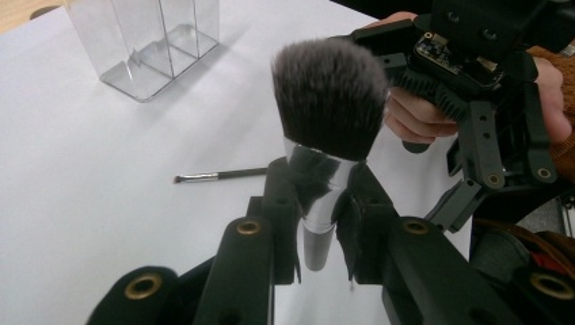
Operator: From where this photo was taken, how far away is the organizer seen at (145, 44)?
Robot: 24.3 cm
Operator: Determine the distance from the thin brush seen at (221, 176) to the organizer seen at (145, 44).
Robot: 12.7 cm
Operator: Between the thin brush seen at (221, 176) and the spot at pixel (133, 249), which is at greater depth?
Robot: the thin brush seen at (221, 176)
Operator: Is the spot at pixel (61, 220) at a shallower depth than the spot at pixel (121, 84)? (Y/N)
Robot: Y
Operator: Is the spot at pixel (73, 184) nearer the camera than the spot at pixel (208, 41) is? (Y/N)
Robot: Y
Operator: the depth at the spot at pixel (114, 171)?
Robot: 23.6 cm
